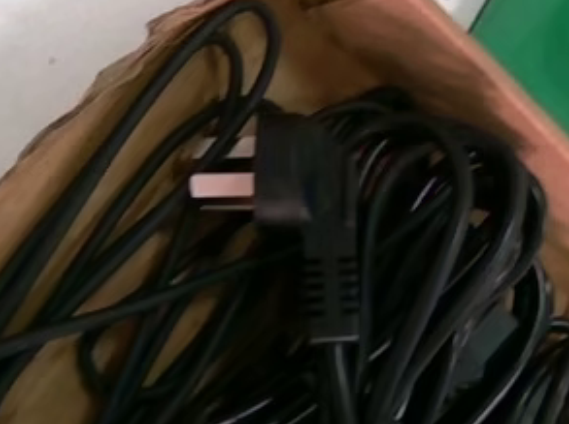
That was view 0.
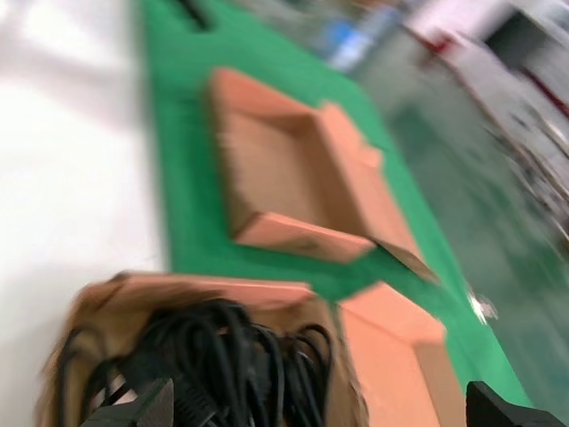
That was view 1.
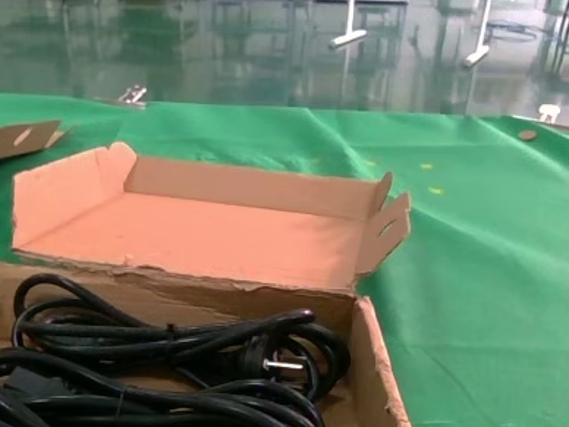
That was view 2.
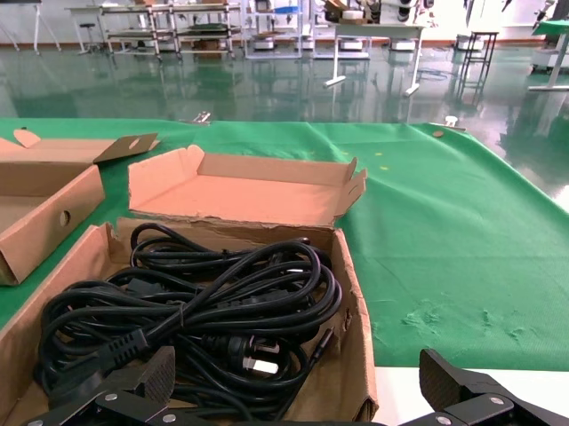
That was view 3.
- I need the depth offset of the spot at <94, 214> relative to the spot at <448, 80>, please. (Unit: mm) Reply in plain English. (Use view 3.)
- My estimate is -3281mm.
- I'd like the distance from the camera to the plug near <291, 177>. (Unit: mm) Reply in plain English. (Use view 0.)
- Looks like 206mm.
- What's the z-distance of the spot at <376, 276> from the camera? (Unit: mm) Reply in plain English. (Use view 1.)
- About 558mm from the camera.
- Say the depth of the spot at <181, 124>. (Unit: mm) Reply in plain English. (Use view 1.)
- 500mm from the camera.
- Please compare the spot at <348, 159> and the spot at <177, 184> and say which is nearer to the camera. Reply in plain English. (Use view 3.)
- The spot at <177, 184>.
